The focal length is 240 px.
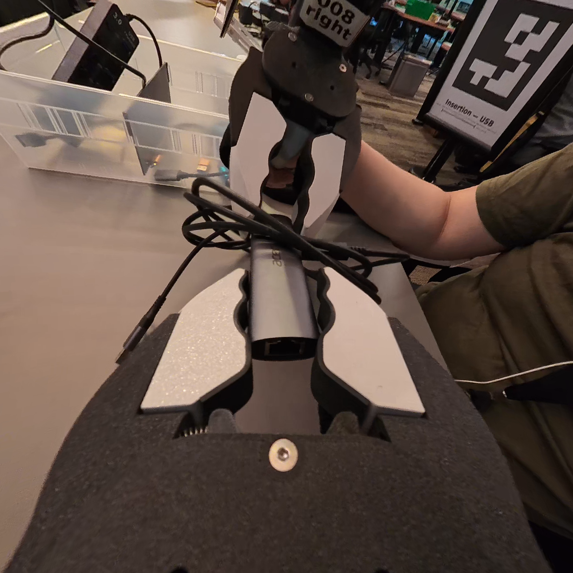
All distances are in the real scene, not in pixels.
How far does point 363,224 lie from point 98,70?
401 mm

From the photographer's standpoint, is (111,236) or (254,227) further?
(111,236)

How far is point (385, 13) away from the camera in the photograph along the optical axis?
11.089ft

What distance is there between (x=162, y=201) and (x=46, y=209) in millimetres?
115

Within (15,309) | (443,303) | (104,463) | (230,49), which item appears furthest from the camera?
(230,49)

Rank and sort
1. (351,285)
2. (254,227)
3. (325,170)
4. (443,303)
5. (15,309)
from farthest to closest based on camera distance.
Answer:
(443,303), (15,309), (325,170), (254,227), (351,285)

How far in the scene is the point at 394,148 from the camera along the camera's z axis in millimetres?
2347

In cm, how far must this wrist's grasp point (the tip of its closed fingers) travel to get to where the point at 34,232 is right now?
27.7

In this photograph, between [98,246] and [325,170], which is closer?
[325,170]

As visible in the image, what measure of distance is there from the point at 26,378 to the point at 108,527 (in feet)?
0.683

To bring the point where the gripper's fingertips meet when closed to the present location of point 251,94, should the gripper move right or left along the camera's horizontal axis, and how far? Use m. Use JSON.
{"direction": "left", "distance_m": 0.021}

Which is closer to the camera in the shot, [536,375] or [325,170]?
[325,170]

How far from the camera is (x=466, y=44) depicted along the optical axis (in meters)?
0.551

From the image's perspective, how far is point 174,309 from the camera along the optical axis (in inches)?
8.90

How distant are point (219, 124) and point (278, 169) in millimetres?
101

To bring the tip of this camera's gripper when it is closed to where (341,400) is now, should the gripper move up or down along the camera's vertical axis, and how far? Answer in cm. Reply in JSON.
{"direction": "down", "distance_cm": 4.1}

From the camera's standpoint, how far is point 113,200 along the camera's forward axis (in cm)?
28.9

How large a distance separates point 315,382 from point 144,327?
177 millimetres

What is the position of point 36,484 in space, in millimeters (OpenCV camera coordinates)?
(-150, 119, 145)

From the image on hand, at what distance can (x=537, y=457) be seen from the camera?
238 millimetres

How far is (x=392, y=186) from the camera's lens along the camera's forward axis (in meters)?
0.307

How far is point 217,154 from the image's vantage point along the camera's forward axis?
28.9 centimetres

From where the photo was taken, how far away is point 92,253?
24.3 centimetres

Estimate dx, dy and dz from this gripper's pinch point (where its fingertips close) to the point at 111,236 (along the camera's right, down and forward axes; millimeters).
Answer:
(-188, -45, 115)

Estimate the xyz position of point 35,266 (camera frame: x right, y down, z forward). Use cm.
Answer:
(-23.2, -1.9, 22.2)

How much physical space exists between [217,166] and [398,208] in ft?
0.791

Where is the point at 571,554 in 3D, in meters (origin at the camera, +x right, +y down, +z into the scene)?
(0.333, 0.312, 0.280)
